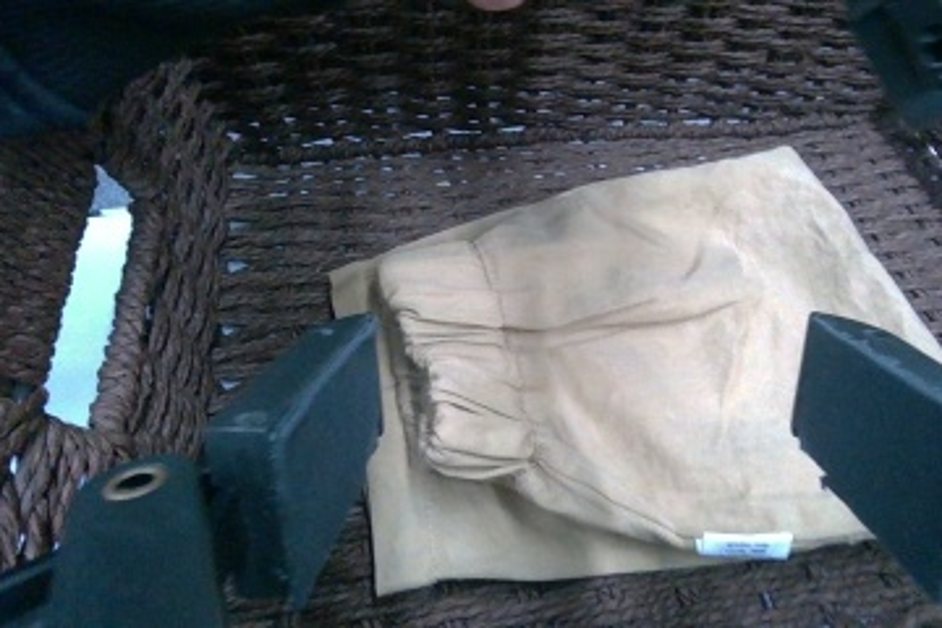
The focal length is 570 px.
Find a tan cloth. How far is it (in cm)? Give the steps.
Pixel: (600, 312)
Edge pixels: (615, 182), (673, 563)
Size in pixels = √((673 - 615)² + (563 - 182)²) = 385 px
Actual size ≈ 15.5 cm
Distance from the camera = focal length · actual size / size in pixels = 570 · 15.5 / 385 = 22.9 cm
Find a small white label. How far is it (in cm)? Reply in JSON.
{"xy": [726, 545], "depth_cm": 16.7}
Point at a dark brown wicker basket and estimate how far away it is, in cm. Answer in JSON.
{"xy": [380, 119], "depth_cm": 27.8}
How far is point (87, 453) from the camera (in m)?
0.135
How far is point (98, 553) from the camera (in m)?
0.052
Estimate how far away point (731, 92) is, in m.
0.299
